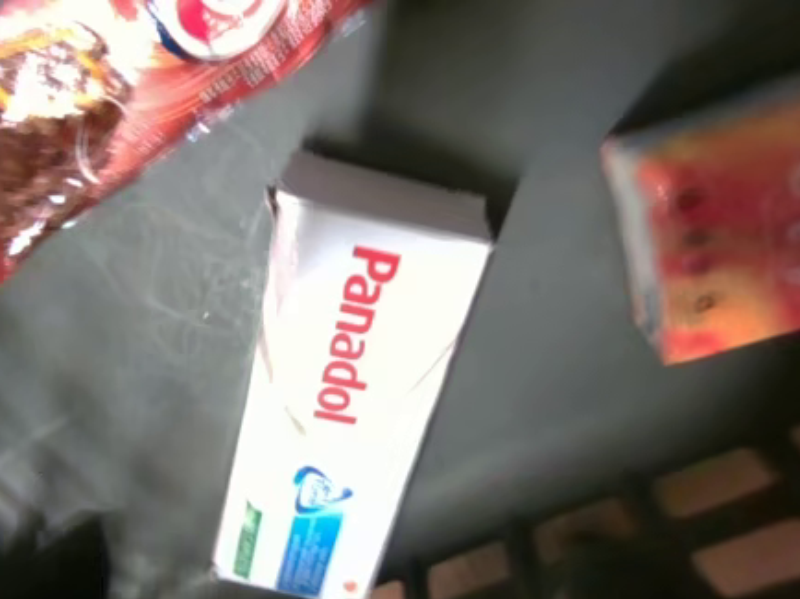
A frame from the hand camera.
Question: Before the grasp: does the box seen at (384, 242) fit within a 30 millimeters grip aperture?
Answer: no

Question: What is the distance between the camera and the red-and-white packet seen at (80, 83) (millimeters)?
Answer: Its depth is about 128 millimeters.

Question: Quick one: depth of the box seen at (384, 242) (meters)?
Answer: Around 0.134 meters.

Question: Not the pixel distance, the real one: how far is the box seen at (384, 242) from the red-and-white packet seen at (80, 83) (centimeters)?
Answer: I get 7.4 centimeters.

